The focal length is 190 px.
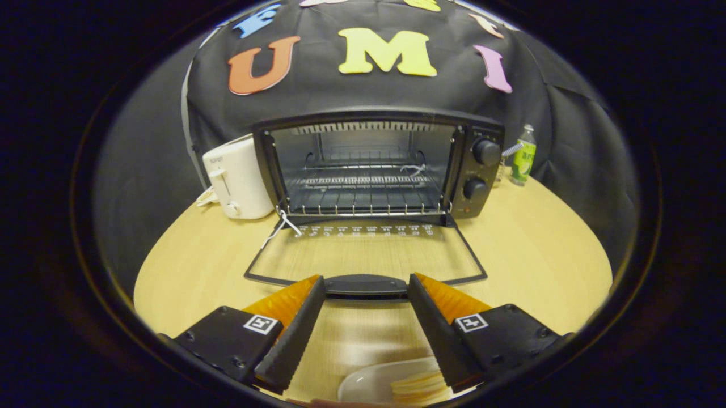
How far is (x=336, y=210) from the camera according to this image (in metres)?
0.26

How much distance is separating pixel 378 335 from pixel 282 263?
0.537 feet

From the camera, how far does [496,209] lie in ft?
1.03

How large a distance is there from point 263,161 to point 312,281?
18.1 centimetres

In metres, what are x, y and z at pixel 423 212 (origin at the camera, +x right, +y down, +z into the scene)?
(0.081, 0.001, 0.256)

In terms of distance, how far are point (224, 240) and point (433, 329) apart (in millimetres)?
344

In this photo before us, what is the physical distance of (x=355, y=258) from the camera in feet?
0.78

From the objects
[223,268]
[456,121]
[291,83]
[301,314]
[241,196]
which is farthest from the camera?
[291,83]

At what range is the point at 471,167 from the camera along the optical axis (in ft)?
0.68

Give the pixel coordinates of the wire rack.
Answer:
(363, 195)

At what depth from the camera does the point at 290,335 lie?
6.5 centimetres

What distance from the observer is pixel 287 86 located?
432 millimetres

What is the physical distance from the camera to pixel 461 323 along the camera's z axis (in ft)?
0.21

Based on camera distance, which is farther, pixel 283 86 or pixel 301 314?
pixel 283 86

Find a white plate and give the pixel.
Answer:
(368, 382)

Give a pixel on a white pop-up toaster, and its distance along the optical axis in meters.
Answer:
(235, 178), 0.238 meters

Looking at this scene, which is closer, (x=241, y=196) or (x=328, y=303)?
(x=328, y=303)

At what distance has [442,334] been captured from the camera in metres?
0.07

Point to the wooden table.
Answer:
(539, 249)

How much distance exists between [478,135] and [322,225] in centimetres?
27.3

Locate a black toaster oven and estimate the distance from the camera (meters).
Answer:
[479,170], 0.208 meters

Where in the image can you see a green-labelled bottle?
[523,156]

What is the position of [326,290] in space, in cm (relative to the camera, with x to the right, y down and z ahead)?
(-3.5, 7.9, 14.6)
